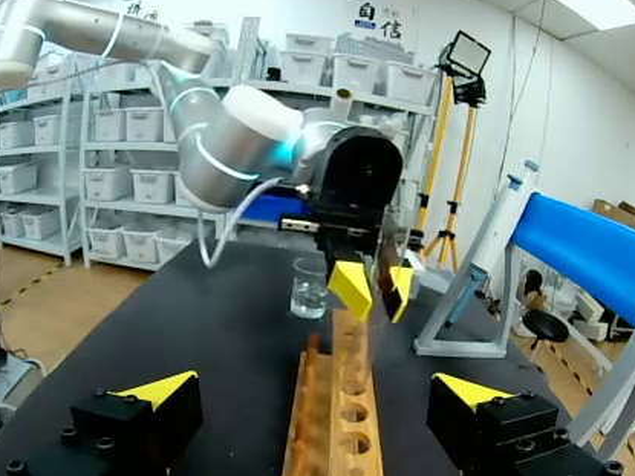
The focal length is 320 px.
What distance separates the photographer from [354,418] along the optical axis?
217 mm

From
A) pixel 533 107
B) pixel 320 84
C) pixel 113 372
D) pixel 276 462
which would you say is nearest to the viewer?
pixel 276 462

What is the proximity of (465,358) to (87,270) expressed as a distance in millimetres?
2563

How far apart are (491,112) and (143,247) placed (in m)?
2.83

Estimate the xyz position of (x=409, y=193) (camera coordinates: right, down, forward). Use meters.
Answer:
(0.680, -0.337, 2.328)

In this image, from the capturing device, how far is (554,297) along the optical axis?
2164 mm

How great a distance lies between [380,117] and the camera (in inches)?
68.26

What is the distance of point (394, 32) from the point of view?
2080 millimetres

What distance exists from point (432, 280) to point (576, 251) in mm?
446

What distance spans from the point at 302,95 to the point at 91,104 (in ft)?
5.79

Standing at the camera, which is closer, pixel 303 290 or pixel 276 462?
pixel 276 462

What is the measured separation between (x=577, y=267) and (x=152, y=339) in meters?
0.51

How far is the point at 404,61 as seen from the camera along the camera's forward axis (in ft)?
7.03

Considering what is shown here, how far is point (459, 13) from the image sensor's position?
1.99 meters

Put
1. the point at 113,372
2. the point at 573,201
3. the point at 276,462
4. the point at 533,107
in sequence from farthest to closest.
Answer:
the point at 573,201 → the point at 533,107 → the point at 113,372 → the point at 276,462

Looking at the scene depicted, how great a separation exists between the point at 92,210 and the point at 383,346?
259.0 centimetres

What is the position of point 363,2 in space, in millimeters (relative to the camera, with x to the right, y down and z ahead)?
(351, -1849, 2011)

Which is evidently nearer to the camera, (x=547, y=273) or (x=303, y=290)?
(x=303, y=290)

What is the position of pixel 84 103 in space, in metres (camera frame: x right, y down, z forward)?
(-1.663, -1.016, 1.738)

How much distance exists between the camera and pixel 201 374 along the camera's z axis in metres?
0.34

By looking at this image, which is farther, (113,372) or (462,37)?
(462,37)

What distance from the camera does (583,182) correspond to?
7.622 ft

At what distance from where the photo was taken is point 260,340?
432 mm
